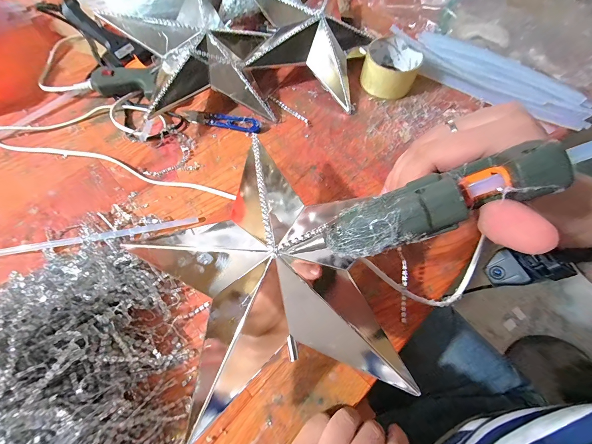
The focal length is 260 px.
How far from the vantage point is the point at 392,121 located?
0.38 metres

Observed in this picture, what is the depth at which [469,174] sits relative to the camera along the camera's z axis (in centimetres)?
13.8

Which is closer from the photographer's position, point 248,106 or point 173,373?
point 173,373

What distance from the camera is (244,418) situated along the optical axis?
236 mm

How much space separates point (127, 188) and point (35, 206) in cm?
11.0

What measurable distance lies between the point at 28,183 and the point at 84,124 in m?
0.11

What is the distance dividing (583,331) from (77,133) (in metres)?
1.55

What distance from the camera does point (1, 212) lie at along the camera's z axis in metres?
0.31

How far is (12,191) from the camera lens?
12.82 inches

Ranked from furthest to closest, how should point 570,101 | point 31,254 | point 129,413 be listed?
1. point 570,101
2. point 31,254
3. point 129,413

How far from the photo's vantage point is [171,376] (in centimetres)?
24.7

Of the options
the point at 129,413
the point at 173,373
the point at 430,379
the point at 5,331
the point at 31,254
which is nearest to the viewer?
the point at 5,331

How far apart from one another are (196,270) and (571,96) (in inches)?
22.31

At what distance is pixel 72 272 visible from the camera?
24.0 centimetres

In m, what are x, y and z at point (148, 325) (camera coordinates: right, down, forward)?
(-0.148, 0.103, 0.256)

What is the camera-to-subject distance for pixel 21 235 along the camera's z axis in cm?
30.0

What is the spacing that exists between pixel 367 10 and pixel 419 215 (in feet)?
1.81

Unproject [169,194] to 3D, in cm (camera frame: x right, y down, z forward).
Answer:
(-16.0, -3.5, 32.5)

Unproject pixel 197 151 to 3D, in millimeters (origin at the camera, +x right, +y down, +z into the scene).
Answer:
(-135, -97, 356)

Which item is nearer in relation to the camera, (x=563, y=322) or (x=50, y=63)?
(x=50, y=63)

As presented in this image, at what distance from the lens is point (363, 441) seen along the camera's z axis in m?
0.20

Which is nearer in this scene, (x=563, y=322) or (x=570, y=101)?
(x=570, y=101)

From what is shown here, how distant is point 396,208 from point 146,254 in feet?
0.66
